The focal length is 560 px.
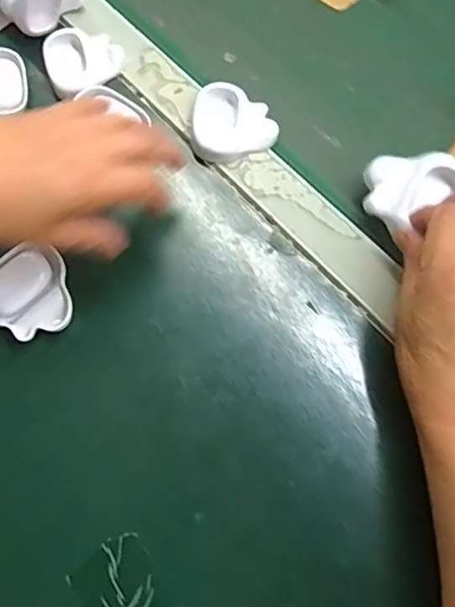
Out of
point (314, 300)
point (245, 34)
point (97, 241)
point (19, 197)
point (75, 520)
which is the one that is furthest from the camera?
point (245, 34)

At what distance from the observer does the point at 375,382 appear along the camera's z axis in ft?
1.241

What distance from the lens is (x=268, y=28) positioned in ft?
1.454

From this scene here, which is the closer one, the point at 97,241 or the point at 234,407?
the point at 97,241

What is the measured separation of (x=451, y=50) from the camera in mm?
447

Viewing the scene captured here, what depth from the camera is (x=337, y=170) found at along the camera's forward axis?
16.34 inches

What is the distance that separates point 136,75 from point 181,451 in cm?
27.7

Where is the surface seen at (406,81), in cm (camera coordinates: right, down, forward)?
(13.6, -17.5, 44.2)

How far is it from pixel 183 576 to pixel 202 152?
10.37 inches

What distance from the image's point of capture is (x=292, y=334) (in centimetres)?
38.0

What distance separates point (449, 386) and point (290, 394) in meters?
0.087

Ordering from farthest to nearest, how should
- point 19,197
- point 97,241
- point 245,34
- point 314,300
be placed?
point 245,34 > point 314,300 > point 97,241 > point 19,197

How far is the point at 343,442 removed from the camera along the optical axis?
1.201ft

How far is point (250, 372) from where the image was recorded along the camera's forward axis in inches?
14.60

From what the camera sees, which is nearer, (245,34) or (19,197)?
(19,197)

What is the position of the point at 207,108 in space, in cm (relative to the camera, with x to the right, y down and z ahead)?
(-1.5, -14.5, 40.0)

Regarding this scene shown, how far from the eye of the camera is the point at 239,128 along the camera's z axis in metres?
0.395

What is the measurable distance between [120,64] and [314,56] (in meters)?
0.155

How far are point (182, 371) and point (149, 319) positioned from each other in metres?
0.039

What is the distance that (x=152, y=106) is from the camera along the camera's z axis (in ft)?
1.355

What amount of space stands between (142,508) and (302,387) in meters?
0.119

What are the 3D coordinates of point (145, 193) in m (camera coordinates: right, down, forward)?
(-0.045, -0.061, 0.299)

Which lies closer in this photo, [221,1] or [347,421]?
[347,421]
